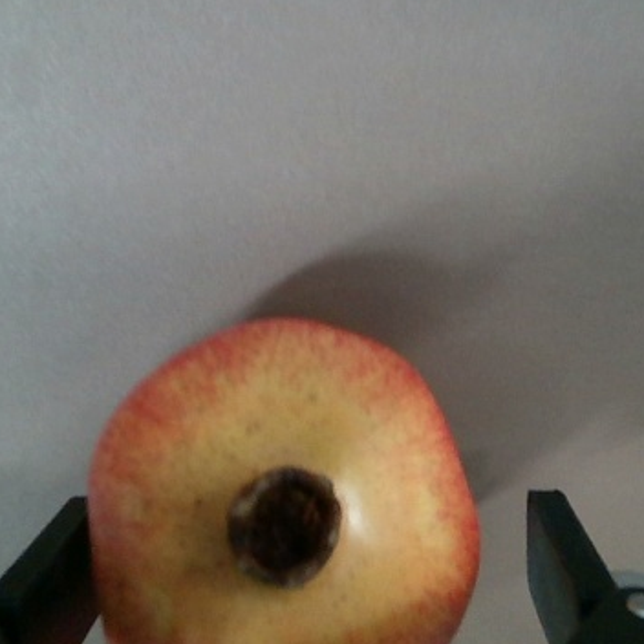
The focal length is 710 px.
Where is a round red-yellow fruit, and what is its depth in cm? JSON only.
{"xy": [284, 520], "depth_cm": 10.8}
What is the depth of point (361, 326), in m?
0.168
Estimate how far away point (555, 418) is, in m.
0.177
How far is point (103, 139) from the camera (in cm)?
15.3
